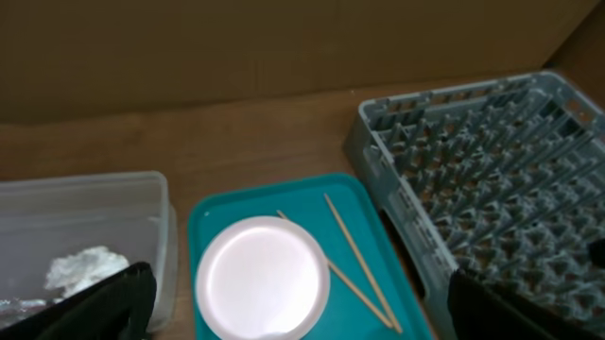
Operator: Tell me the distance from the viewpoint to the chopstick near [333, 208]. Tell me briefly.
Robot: The camera is 533 millimetres from the chopstick near [333, 208].
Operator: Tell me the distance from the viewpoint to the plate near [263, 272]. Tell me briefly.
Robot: The camera is 454 millimetres from the plate.
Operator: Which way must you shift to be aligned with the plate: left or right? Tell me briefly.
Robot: Hmm, left.
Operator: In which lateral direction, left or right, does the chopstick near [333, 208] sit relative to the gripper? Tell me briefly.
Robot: Right, I think.
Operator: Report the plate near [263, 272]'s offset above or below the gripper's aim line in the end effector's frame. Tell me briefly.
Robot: Move the gripper 263 millimetres down.
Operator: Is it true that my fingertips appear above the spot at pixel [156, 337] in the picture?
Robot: Yes.
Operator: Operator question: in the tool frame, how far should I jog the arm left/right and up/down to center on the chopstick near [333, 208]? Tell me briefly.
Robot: You'd move 51 millimetres to the right and 220 millimetres down.
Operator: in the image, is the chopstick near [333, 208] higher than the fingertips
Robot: Yes.
